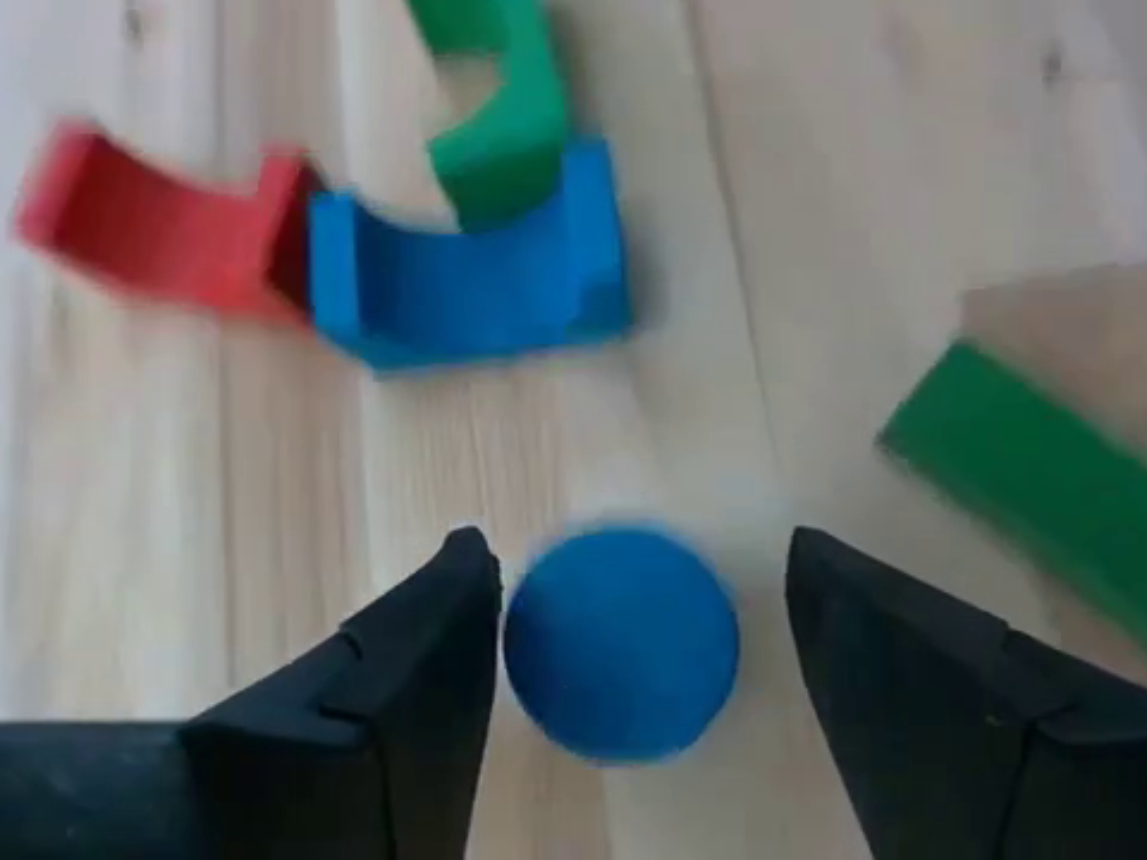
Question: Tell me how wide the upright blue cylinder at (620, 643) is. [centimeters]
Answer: I'd put it at 2.8 centimeters.

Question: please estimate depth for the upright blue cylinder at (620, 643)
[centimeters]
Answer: Depth: 9.4 centimeters.

